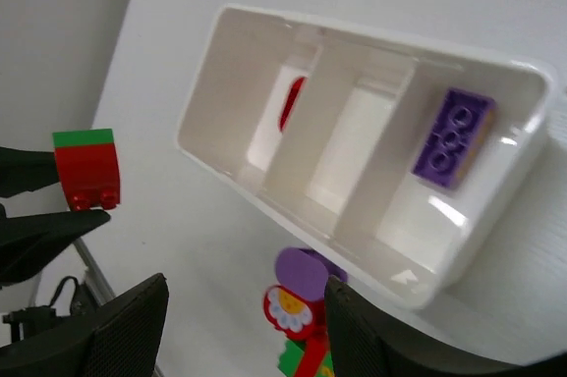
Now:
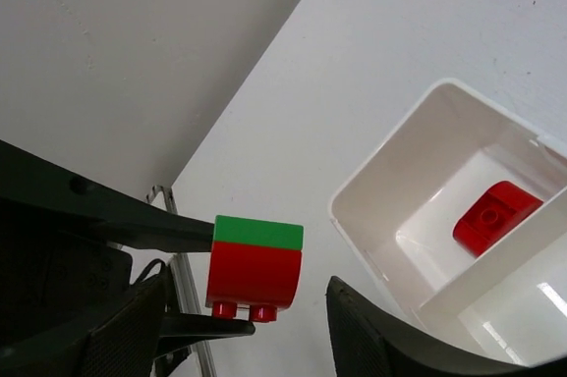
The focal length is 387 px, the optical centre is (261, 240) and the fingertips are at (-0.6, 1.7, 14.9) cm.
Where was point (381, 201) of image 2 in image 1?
[221, 126]
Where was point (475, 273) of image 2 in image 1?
[291, 147]
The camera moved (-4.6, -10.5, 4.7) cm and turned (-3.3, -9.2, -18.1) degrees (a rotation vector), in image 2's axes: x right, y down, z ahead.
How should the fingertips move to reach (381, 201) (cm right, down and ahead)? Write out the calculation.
In image 1: (221, 126)
Lens distortion: small
Without the rotation = (221, 126) rotated by (3.3, 9.2, 18.1) degrees = (324, 104)
Disparity in y = 104 - 201 = -97 px
Pixels from centre = 104 - 240 = -136 px
Depth = (focal length * move down - pixels from centre * move ahead) / disparity = (387 * (-10.5) - (-136) * 4.7) / (-97) = (-4063.5 - (-639.2)) / (-97) = -3424.3 / (-97) = 35.3 cm
Right of the camera = (x - centre x) * depth / focal length = (381 - 261) * 35.3 / 387 = 10.9 cm
Down from the camera = (y - centre y) * depth / focal length = (201 - 240) * 35.3 / 387 = -3.6 cm
Offset = (right, down, depth) - fingertips = (10.9, -3.6, 35.3) - (-0.6, 1.7, 14.9) = (11.5, -5.3, 20.4) cm
Would closing now pinch that exact spot? no
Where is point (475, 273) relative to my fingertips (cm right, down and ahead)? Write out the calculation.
In image 1: (291, 147)
Lens distortion: small
Without the rotation = (291, 147) rotated by (3.3, 9.2, 18.1) degrees = (388, 145)
Disparity in y = 145 - 273 = -128 px
Pixels from centre = 145 - 240 = -95 px
Depth = (focal length * move down - pixels from centre * move ahead) / disparity = (387 * (-10.5) - (-95) * 4.7) / (-128) = (-4063.5 - (-446.5)) / (-128) = -3617 / (-128) = 28.3 cm
Right of the camera: about 15.9 cm
Down from the camera: about 2.4 cm
Offset = (right, down, depth) - fingertips = (15.9, 2.4, 28.3) - (-0.6, 1.7, 14.9) = (16.5, 0.7, 13.4) cm
Would closing now pinch that exact spot? no
